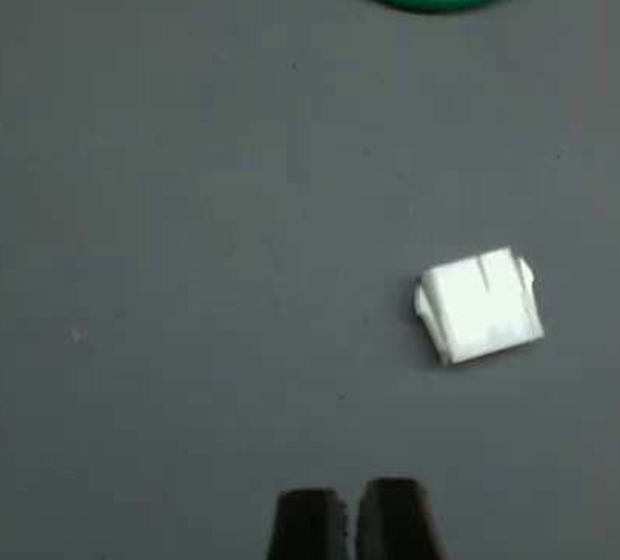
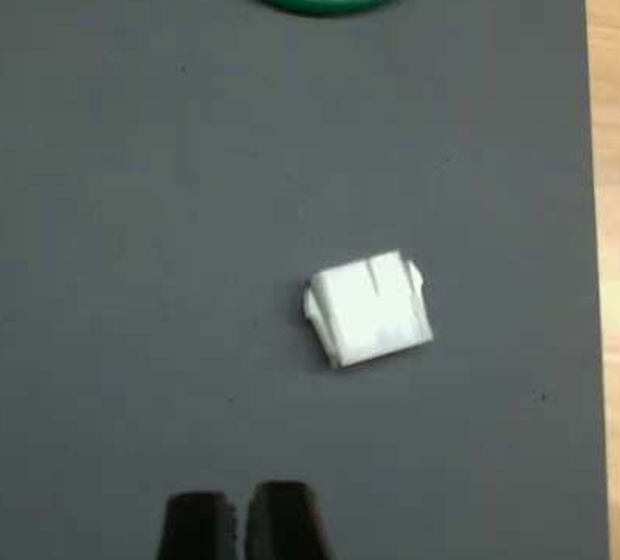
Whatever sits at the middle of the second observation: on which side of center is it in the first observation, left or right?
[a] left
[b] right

b

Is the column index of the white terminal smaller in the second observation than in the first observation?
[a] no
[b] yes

b

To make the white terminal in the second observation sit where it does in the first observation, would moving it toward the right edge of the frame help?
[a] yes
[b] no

a

